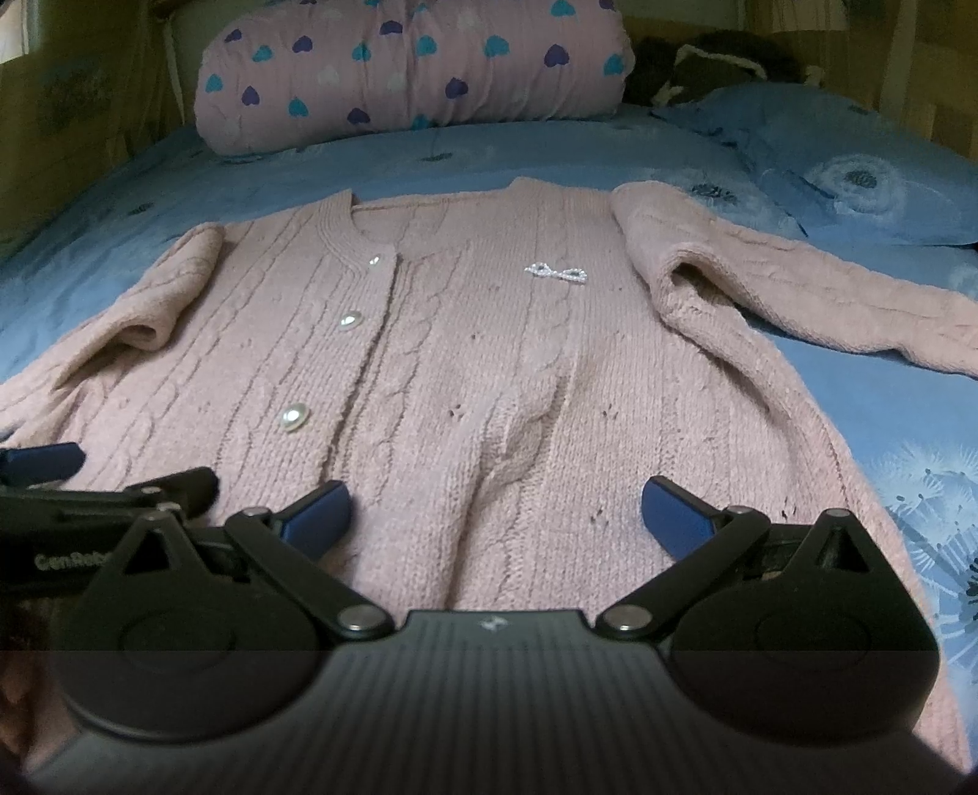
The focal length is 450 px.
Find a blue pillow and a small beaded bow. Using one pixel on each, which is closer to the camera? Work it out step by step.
Blue pillow: pixel (856, 178), depth ≈ 32.0 cm
Small beaded bow: pixel (547, 271), depth ≈ 25.7 cm
Depths: 25.7 < 32.0
Closer: small beaded bow
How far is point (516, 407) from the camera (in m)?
0.18
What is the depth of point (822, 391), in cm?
17.7
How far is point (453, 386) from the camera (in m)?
0.20
